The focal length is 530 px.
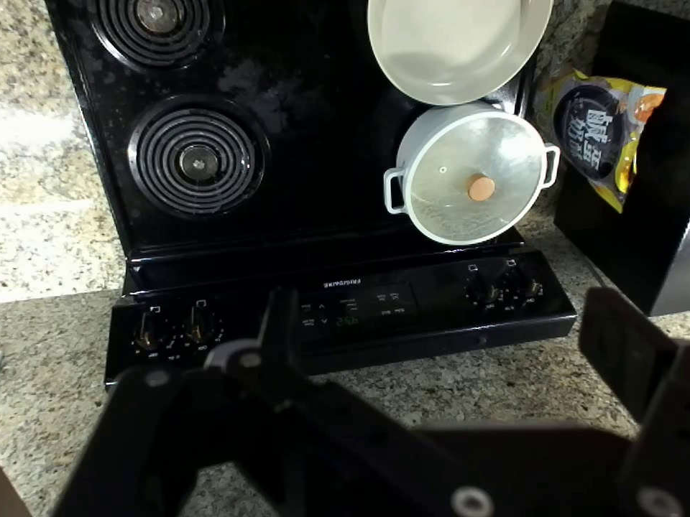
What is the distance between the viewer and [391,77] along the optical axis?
78.8 centimetres

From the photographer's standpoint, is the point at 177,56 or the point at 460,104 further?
the point at 460,104

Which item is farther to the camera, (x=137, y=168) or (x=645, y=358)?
(x=137, y=168)

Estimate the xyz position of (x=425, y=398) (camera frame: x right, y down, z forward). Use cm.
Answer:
(12.9, 22.5, 84.7)

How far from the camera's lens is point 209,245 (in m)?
0.950

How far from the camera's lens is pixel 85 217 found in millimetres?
938

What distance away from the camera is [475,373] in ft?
2.923

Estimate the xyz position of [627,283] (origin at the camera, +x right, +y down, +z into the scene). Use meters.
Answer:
(0.516, 0.045, 0.965)

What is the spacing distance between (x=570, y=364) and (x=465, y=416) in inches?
9.14

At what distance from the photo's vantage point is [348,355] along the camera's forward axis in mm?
860

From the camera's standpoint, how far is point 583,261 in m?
1.094

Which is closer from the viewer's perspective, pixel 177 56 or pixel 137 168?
pixel 177 56

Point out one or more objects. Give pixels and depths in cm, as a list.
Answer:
- black stove [313,143]: 87.8 cm
- lidded white pot [434,209]: 87.6 cm
- black appliance [643,236]: 90.6 cm
- pan [457,44]: 82.3 cm

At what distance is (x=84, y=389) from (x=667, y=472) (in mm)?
904

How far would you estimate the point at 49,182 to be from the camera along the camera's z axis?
2.926 ft

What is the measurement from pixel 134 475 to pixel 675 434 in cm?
8.6

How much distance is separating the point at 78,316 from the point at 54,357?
0.101 meters

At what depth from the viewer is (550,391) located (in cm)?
86.5
